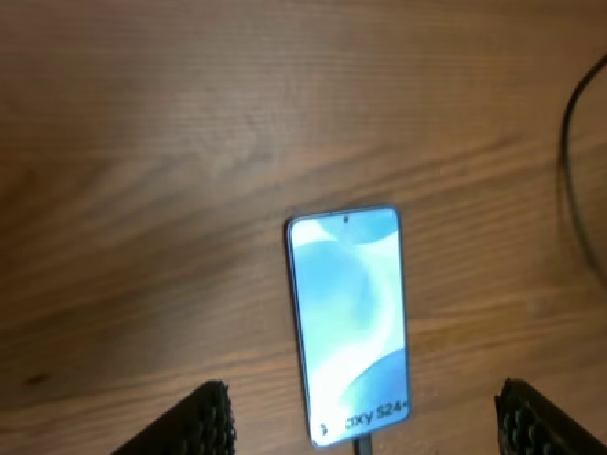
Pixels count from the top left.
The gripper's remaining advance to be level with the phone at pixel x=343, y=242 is 181 mm.
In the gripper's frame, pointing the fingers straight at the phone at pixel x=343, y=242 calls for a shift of 5 mm left and 47 mm down.
